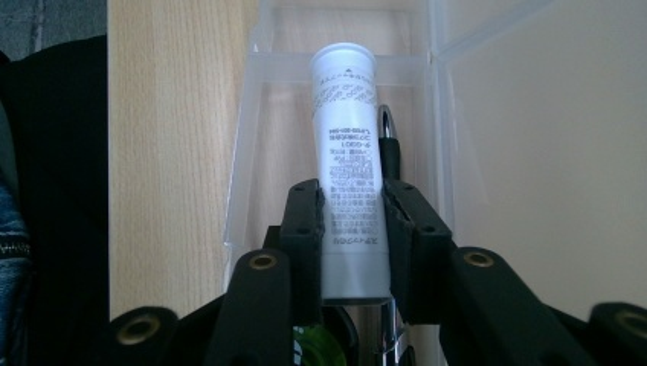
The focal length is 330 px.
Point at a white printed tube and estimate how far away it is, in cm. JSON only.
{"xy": [356, 278], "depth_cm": 8.6}
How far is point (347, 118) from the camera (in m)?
0.09
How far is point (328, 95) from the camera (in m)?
0.10
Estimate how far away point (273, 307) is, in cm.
5.6
